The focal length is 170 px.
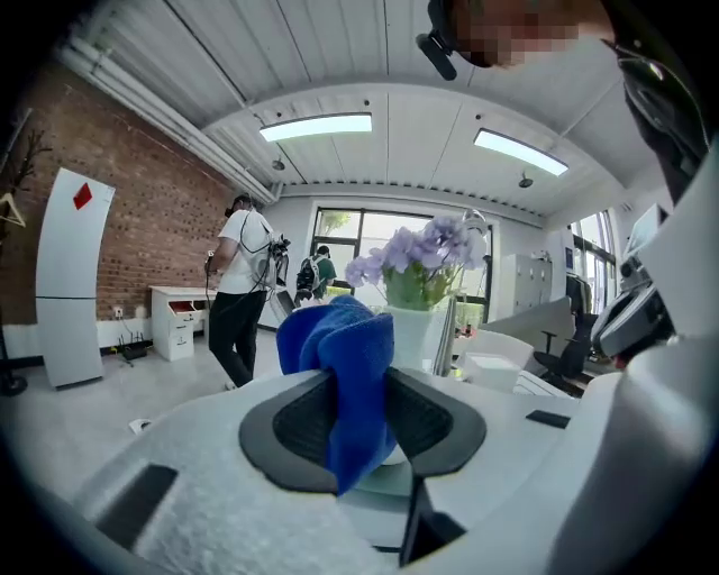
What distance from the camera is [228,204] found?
2.266 metres

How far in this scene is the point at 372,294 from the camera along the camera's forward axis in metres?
3.109

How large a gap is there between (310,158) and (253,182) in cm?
102.1

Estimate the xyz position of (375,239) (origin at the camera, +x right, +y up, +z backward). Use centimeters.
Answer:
(32.0, 87.9, -318.2)

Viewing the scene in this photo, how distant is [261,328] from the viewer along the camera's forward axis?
9.790 feet

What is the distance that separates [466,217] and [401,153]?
241.3 centimetres

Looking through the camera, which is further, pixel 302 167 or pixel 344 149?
pixel 302 167

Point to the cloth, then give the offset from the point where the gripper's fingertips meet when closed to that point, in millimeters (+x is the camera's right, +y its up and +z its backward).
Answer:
(344,370), offset (-16, 6, 21)

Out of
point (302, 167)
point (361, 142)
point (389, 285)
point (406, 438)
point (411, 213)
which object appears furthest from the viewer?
point (411, 213)

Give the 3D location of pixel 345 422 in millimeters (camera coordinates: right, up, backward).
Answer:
(-8, -83, -86)

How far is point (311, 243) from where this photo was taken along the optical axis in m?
3.231

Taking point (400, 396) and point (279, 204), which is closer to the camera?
point (400, 396)

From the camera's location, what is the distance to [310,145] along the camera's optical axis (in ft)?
6.401

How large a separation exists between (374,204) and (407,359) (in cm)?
326.1

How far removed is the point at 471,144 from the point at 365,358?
2.680 metres

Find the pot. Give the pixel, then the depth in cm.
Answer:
(412, 336), 17.0 cm

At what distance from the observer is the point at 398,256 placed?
163 mm

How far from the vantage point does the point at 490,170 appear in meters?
1.832

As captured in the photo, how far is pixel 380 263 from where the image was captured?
0.187 m
